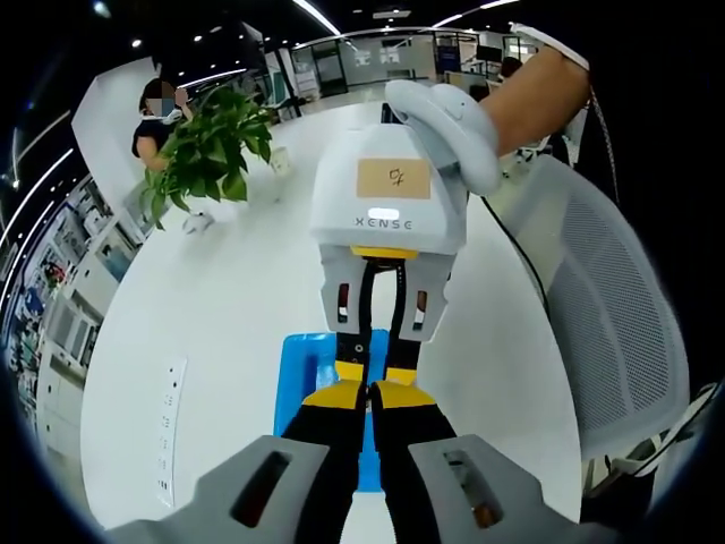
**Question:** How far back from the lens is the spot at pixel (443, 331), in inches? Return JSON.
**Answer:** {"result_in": 11.2}

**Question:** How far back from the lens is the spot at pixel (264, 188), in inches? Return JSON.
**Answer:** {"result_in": 25.2}

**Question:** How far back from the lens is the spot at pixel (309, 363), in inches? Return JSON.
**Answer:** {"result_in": 11.0}

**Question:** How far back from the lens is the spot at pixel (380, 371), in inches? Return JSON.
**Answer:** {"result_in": 10.4}

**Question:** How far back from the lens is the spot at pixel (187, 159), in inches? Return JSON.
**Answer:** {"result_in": 13.9}

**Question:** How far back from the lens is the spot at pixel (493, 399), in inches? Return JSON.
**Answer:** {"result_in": 8.6}

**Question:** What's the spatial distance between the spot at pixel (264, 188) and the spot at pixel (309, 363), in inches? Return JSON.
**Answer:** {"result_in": 22.2}

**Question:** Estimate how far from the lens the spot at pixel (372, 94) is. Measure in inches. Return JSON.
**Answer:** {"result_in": 158.5}

